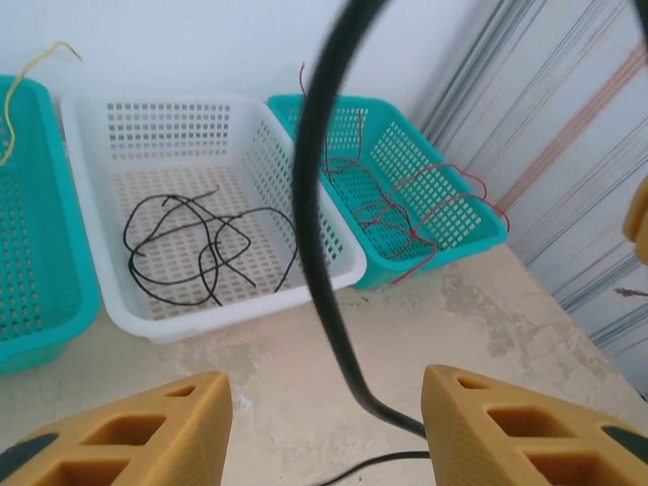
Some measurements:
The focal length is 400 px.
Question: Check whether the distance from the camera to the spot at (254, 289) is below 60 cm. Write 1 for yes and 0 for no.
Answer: 1

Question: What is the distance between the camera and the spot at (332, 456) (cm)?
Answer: I'd estimate 39.7 cm.

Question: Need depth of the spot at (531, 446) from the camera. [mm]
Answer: 59 mm from the camera.

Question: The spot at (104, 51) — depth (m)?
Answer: Estimated at 0.539 m.

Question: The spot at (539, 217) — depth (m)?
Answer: Approximately 0.761 m.

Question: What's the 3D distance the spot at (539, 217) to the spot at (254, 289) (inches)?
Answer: It's about 23.0 in.

